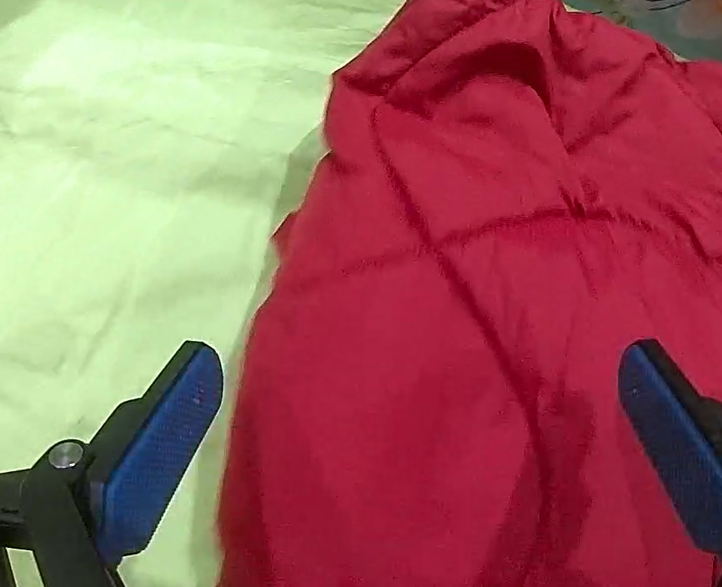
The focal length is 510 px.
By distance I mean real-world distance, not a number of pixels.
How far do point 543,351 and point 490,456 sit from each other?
0.033 metres

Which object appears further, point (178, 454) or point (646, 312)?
point (646, 312)

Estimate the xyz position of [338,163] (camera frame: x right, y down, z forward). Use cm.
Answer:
(-0.8, -4.2, 16.2)

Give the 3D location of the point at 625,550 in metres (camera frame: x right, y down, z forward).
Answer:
(0.069, 0.075, 0.116)

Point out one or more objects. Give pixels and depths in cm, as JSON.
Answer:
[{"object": "lime-green sheet", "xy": [28, 198], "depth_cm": 20.2}, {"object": "red padded jacket", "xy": [570, 323], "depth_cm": 13.8}]

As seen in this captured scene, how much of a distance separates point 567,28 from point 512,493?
0.577 feet

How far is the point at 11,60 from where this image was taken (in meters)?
0.221

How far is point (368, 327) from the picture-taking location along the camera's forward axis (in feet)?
0.463

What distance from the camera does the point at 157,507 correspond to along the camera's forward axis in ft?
0.276

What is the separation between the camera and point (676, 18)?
25.5 centimetres

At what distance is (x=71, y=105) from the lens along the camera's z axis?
0.726ft

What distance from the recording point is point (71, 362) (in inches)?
7.19

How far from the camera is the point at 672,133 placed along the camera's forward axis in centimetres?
17.6

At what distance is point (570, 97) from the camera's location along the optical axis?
0.582 feet

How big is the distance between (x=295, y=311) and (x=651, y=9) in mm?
297

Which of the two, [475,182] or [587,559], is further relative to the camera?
[475,182]

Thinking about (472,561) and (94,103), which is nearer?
(472,561)

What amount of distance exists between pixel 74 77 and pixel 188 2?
82 mm
